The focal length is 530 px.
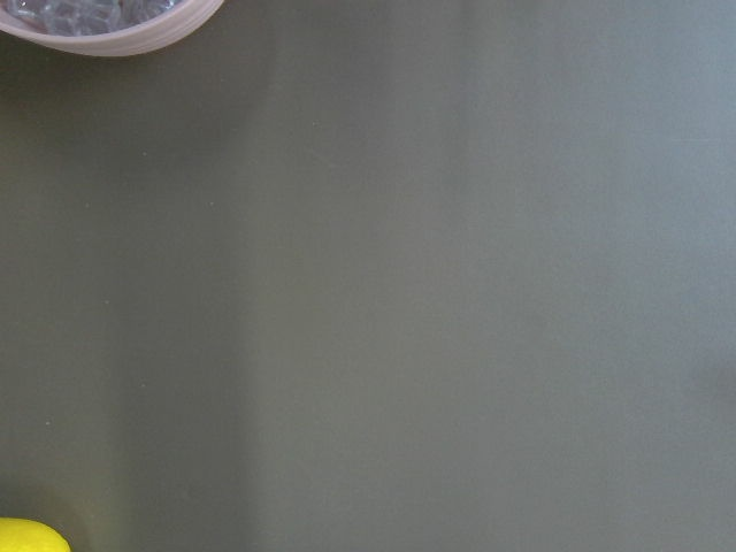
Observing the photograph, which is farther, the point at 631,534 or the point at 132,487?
the point at 631,534

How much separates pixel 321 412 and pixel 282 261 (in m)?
0.113

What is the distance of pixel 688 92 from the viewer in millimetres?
399

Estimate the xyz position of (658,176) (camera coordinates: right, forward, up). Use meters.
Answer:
(0.217, 0.399, 0.074)

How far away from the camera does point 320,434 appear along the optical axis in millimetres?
388

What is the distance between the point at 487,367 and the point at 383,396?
0.080 m

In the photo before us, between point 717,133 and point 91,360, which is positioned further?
point 717,133

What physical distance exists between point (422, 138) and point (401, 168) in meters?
0.027

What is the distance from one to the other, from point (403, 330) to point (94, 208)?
0.235 meters

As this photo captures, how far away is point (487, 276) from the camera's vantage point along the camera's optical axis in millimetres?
393

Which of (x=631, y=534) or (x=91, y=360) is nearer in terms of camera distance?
(x=91, y=360)

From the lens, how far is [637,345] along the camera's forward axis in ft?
1.318

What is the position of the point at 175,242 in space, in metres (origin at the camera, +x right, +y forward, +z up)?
(-0.138, 0.378, 0.023)

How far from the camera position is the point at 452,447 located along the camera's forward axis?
0.395 m

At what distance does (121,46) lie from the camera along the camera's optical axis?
1.007 feet

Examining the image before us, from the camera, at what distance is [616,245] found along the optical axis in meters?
0.399

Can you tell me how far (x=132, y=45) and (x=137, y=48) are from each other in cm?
1.3

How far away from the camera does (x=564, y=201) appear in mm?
395

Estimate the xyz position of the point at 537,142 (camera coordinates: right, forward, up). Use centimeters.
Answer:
(12.4, 39.3, 9.8)

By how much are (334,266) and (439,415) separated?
0.135 meters

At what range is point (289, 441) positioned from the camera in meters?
0.387
